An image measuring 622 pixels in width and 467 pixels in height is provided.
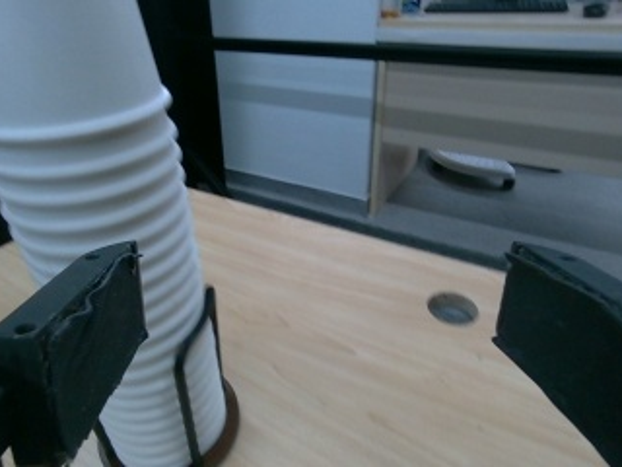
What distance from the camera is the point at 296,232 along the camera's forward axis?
0.568m

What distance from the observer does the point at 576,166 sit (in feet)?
4.368

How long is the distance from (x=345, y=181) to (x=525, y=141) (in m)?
0.649

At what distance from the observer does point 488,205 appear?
178.5 centimetres

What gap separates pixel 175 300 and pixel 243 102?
1.639 m

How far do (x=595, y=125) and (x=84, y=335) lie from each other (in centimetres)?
149.9

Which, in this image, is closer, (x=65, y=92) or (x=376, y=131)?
(x=65, y=92)

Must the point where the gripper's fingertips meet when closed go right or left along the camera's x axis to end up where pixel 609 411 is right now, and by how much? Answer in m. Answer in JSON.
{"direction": "right", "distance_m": 0.047}

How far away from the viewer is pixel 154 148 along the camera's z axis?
0.181 meters

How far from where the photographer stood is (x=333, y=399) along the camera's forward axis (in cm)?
34.7

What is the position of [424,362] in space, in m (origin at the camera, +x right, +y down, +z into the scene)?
(0.100, 0.114, 0.380)

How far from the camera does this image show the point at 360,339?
0.404 m

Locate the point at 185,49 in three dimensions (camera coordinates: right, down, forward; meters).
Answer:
(-0.436, -0.638, 1.435)

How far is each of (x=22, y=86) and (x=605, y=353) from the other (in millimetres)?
183

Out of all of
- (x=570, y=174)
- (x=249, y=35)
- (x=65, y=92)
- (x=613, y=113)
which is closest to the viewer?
(x=65, y=92)

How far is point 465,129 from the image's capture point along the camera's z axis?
4.711 feet

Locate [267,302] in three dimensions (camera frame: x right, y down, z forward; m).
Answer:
(-0.047, 0.074, 0.450)

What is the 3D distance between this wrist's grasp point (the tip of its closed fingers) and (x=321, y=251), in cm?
41.6

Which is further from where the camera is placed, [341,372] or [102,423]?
[341,372]

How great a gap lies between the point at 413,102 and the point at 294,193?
0.624 meters

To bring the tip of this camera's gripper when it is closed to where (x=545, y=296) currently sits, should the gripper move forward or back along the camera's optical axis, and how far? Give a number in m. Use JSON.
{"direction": "back", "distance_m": 0.029}

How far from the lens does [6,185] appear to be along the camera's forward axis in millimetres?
165

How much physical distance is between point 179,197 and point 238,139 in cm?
170.0

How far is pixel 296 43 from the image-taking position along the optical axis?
1187 millimetres

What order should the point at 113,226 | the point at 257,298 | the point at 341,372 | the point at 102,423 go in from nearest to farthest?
the point at 113,226 < the point at 102,423 < the point at 341,372 < the point at 257,298

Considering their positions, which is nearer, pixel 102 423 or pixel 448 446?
pixel 102 423

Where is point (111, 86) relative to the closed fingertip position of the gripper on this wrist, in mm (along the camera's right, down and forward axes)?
(-79, -64, 46)
